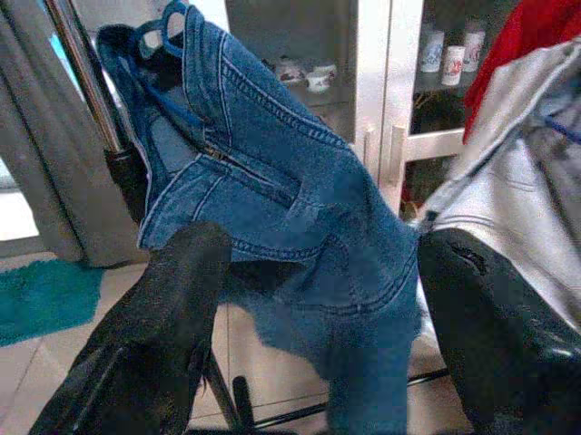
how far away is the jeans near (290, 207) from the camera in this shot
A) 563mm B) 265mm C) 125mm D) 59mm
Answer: B) 265mm
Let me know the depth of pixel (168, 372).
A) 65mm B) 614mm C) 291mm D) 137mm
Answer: A) 65mm
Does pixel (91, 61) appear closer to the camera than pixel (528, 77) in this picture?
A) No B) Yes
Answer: B) Yes
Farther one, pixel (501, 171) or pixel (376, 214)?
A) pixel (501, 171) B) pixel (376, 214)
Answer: A) pixel (501, 171)
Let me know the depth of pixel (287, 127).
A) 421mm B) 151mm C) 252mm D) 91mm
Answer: C) 252mm
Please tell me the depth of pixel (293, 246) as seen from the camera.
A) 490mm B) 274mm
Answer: B) 274mm
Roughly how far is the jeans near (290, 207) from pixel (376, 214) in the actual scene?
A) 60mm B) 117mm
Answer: A) 60mm
